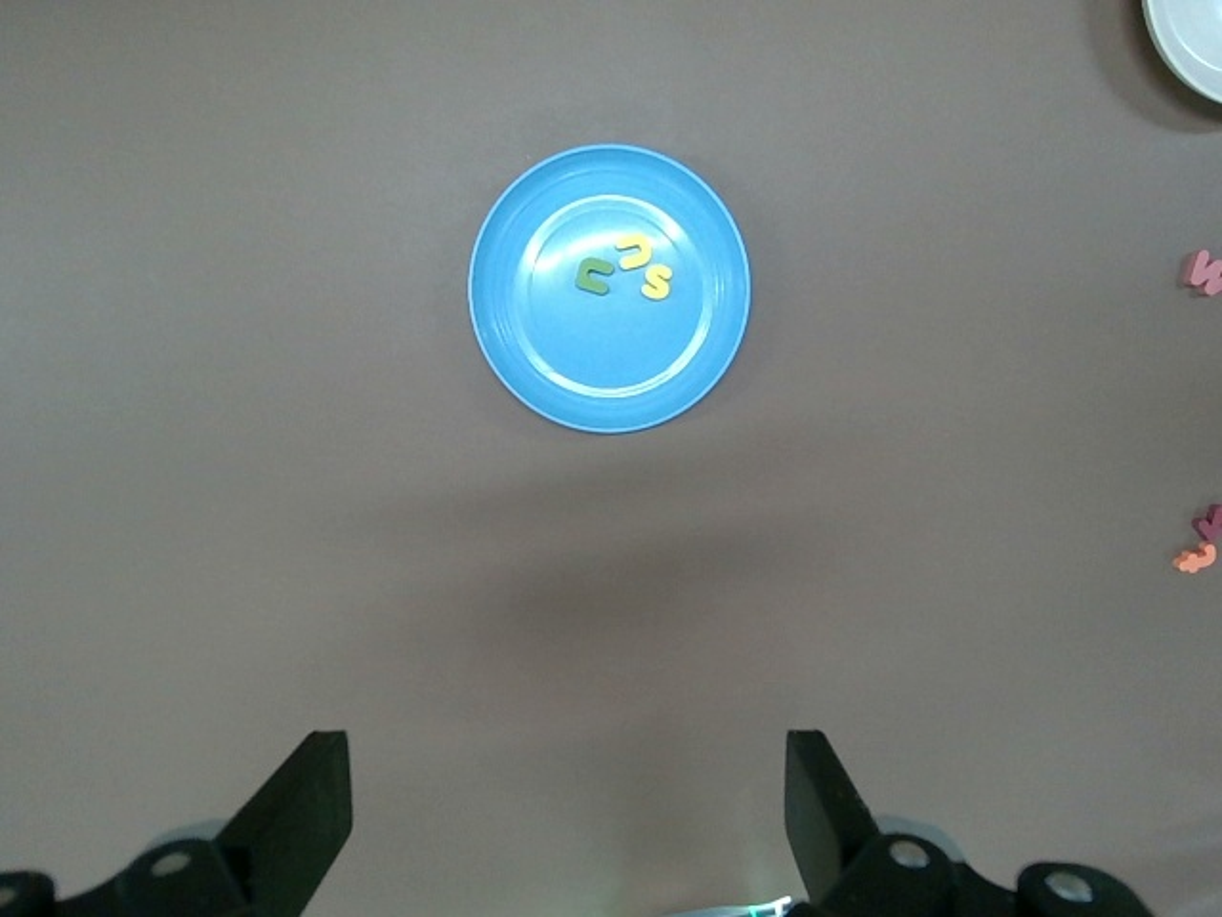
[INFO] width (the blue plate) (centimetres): 20
